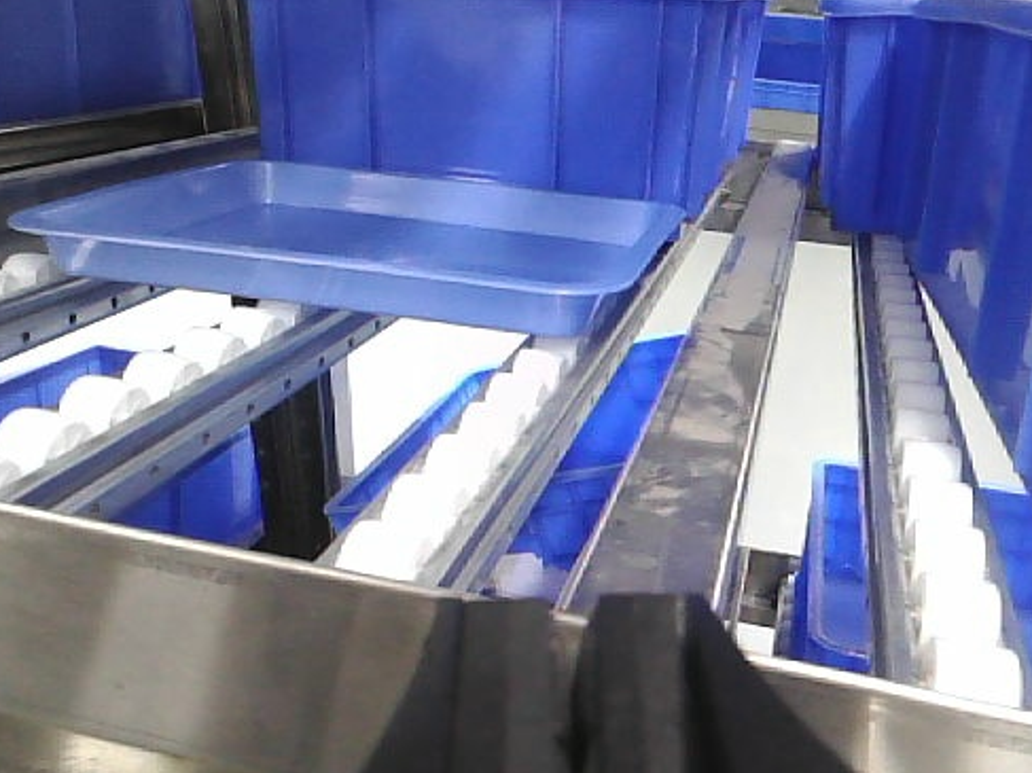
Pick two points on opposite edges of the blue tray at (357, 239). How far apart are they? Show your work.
Actual size ~ 32.8 cm
Endpoints: (47, 203), (641, 273)
Apparent size = sqrt((641 - 47)**2 + (273 - 203)**2) = 598 px
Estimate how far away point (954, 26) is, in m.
0.599
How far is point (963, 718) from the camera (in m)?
0.229
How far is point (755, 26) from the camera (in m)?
0.858
